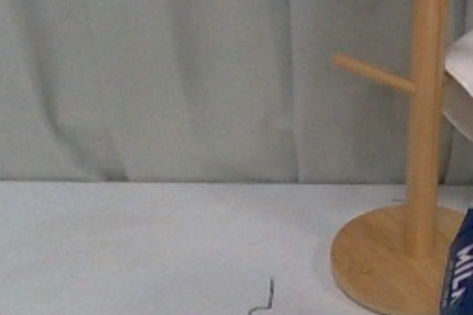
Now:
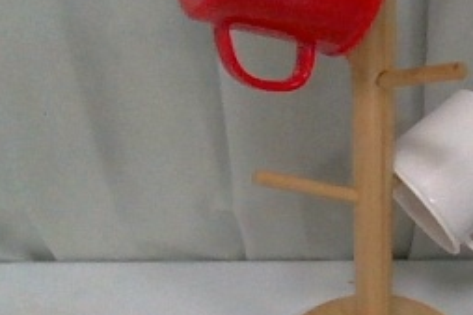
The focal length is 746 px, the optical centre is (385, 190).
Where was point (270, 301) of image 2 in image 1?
[324, 211]
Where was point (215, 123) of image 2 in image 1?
[282, 45]
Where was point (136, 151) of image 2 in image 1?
[213, 70]
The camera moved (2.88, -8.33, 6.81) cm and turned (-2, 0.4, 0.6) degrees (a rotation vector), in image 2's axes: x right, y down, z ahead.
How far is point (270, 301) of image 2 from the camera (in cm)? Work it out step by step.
In image 1: (324, 211)
Lens distortion: small
With the camera's turn undone = (324, 211) rotated by (2, -0.4, -0.6) degrees = (319, 186)
Disparity in y = 186 - 301 = -115 px
Pixels from centre = 186 - 190 = -4 px
Depth = (focal length · move down - pixels from centre · move ahead) / disparity = (746 · (-8.33) - (-4) · 6.81) / (-115) = (-6214.18 - (-27.24)) / (-115) = -6186.94 / (-115) = 53.8 cm
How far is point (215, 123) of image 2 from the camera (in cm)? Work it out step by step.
In image 1: (282, 45)
Lens distortion: small
With the camera's turn undone = (282, 45) rotated by (2, -0.4, -0.6) degrees = (274, 19)
Disparity in y = 19 - 123 = -104 px
Pixels from centre = 19 - 190 = -171 px
Depth = (focal length · move down - pixels from centre · move ahead) / disparity = (746 · (-8.33) - (-171) · 6.81) / (-104) = (-6214.18 - (-1164.51)) / (-104) = -5049.67 / (-104) = 48.6 cm
